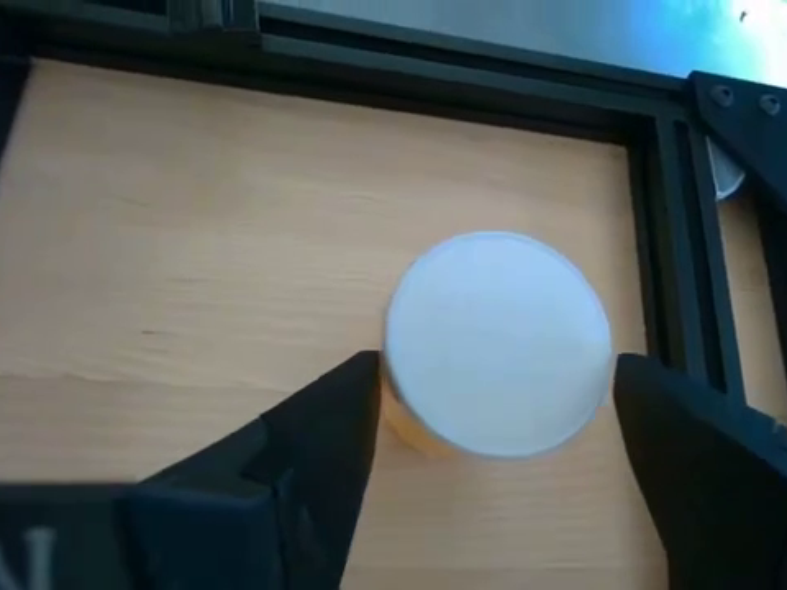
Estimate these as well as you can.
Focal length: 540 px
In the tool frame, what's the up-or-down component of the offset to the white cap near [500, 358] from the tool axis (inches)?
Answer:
0.3 inches up
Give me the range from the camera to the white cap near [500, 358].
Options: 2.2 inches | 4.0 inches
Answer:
4.0 inches
